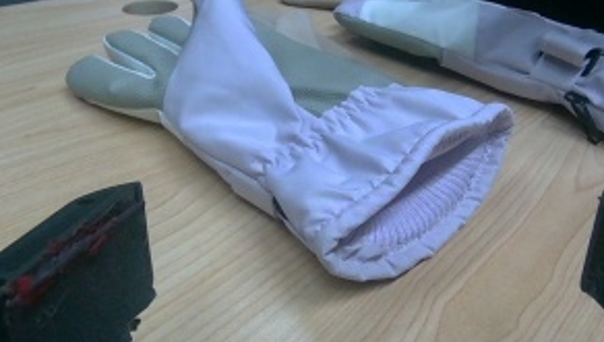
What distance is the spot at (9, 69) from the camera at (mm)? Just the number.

315

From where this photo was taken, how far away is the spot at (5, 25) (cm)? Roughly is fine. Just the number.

39

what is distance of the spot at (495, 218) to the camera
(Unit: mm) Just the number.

192

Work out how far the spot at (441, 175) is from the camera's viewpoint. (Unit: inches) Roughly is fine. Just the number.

7

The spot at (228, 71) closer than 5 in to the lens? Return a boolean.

False

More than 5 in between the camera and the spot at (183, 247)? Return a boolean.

True

